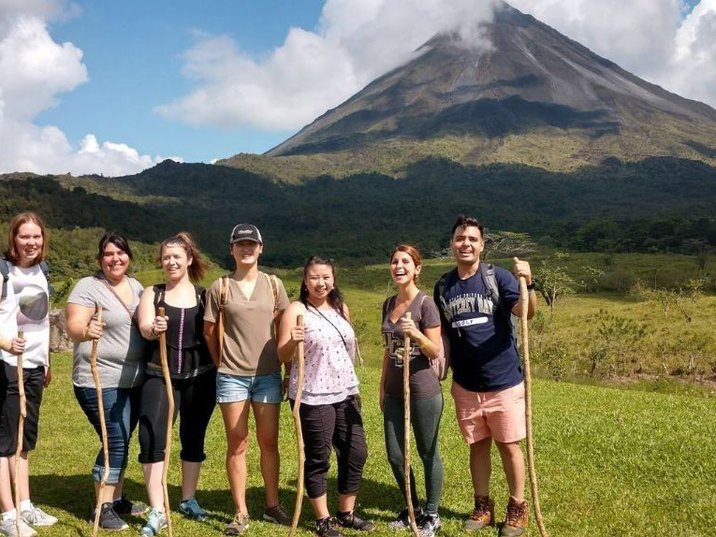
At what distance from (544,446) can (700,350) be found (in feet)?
101

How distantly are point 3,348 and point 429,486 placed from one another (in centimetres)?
326

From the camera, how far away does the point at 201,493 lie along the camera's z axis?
5714 millimetres

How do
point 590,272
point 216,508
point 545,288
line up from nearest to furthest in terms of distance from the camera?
point 216,508 < point 545,288 < point 590,272

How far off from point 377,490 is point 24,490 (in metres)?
3.05

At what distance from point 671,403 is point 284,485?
21.7 feet

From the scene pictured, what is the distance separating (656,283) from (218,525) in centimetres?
6532

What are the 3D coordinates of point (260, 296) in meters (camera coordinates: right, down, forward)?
(-0.73, 0.21, 4.53)

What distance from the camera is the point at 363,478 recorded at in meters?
6.21

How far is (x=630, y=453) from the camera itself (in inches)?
264

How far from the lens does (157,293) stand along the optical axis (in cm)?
455

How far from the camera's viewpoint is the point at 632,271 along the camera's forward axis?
69049 millimetres

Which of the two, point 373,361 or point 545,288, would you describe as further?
point 545,288

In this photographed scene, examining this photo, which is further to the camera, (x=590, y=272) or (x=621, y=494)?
(x=590, y=272)

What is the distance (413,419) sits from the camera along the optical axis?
456 centimetres

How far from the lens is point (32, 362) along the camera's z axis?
4.46 meters

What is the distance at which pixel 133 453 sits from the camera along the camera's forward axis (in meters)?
7.36

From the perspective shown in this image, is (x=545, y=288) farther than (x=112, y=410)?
Yes

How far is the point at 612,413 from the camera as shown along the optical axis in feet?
28.7

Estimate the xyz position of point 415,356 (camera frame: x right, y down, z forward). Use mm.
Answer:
(432, 669, 4519)

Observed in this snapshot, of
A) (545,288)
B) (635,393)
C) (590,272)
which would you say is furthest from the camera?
(590,272)

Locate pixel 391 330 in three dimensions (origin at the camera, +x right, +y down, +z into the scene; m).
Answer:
(0.26, 0.47, 4.54)

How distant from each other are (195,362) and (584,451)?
185 inches
